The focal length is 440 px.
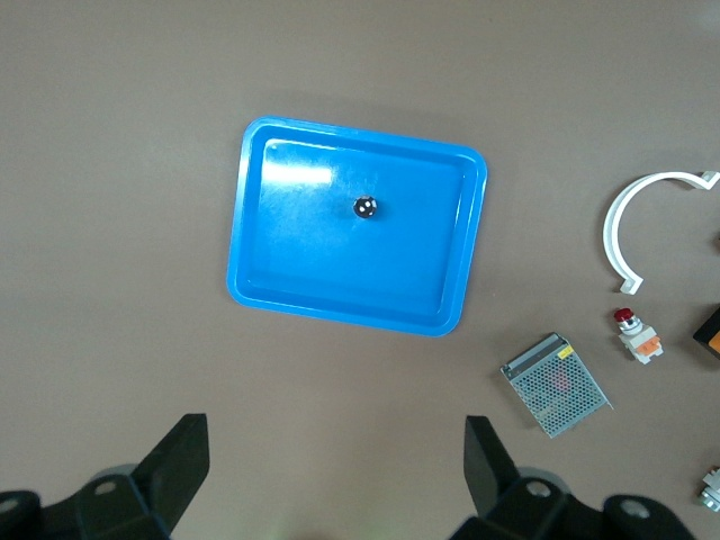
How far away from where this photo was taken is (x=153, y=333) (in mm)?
657

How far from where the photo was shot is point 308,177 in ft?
2.032

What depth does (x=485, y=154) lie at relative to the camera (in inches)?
24.08

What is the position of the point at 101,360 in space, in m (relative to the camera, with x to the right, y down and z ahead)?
(-0.402, 0.132, 0.665)

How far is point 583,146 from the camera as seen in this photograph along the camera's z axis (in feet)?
1.994

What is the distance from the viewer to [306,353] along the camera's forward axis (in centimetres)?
65.7

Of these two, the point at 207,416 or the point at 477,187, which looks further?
the point at 207,416

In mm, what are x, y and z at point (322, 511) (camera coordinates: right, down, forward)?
(-66, 378, 693)

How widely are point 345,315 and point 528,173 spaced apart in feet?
1.072

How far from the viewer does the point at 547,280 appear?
25.02 inches

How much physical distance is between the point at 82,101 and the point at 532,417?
80.6 centimetres

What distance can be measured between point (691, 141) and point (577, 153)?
0.517 feet

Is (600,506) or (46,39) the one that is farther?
(600,506)

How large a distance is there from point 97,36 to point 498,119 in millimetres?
569

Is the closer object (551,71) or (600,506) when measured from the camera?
(551,71)

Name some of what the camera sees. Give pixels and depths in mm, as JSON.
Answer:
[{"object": "capacitor", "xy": [367, 207], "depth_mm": 576}, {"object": "blue tray", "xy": [252, 263], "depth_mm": 638}]

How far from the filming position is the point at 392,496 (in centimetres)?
68.8

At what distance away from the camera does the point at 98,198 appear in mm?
630
